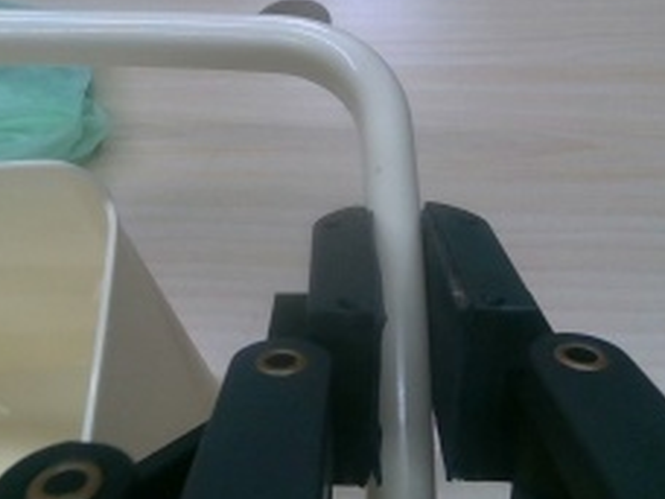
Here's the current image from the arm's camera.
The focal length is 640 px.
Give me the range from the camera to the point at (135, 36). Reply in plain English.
12.5 centimeters or so.
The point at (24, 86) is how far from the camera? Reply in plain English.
34.8 centimeters, roughly.
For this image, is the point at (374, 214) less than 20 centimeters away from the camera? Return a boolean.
true
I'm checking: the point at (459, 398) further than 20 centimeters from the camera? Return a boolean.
false
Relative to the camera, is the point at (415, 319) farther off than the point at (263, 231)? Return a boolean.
false
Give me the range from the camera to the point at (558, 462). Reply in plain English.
6.2 centimeters from the camera.
